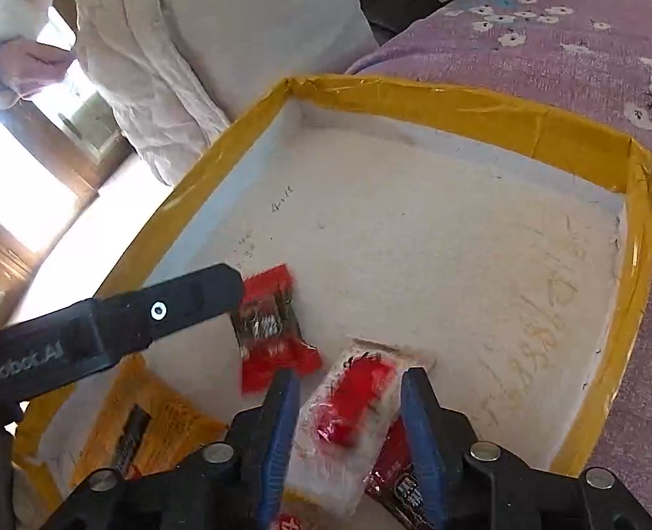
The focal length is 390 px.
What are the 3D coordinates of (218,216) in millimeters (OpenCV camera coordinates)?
(-68, -31, 241)

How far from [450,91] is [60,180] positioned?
2.96 meters

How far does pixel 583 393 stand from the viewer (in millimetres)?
118

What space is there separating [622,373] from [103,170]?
10.224ft

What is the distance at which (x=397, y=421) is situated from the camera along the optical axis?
13.0 cm

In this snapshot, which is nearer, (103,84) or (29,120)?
(103,84)

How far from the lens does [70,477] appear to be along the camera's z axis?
181 mm

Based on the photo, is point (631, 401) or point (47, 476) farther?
point (47, 476)

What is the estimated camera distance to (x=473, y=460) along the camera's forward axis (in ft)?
0.22

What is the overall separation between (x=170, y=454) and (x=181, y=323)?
0.07 m

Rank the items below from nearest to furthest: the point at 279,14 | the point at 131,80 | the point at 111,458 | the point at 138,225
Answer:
the point at 111,458, the point at 279,14, the point at 131,80, the point at 138,225

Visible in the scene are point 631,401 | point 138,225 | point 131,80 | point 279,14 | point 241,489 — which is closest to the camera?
point 241,489

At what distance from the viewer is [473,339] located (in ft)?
0.49

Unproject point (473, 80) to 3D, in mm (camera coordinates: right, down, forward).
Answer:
(98, -125, 231)

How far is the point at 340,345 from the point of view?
0.17 m

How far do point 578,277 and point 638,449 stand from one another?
0.252 ft

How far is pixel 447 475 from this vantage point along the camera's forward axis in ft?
0.21

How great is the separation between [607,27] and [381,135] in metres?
0.24

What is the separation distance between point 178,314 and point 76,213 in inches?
118.98

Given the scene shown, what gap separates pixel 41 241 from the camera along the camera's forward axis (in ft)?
7.83

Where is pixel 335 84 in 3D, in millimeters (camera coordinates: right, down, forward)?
(5, -111, 223)

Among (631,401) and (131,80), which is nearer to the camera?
(631,401)

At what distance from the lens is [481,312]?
153 millimetres
